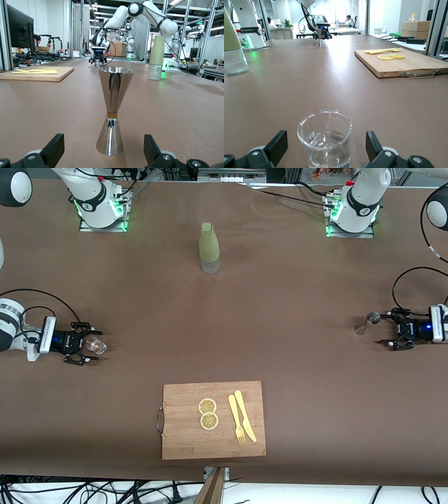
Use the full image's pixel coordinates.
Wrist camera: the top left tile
Q: What forward distance along the gripper's pointing direction separates the fingertips from the steel jigger at (113, 108)? I need it in inches.
A: For the fingertips to be even with the steel jigger at (113, 108), the arm must advance 0.9 inches.
Q: need to line up on the steel jigger at (113, 108), how much each way
I need it in inches.
A: Centering the claw on the steel jigger at (113, 108) means moving it 0.4 inches to the right and 1.1 inches up.
